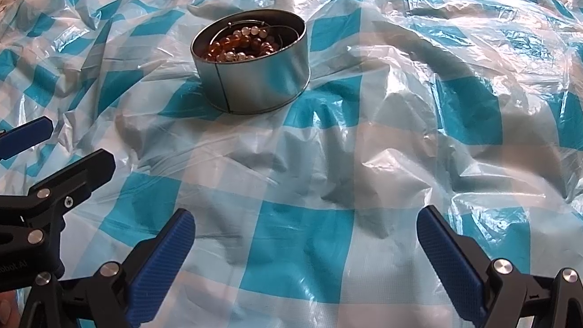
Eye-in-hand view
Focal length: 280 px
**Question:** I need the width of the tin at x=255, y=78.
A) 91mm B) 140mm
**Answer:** A

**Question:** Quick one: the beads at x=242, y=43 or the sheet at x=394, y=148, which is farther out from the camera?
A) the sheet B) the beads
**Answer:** B

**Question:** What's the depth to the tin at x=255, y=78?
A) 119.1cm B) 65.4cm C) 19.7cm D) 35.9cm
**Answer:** C

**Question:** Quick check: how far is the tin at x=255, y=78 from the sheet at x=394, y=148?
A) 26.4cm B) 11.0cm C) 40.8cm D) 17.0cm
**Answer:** B

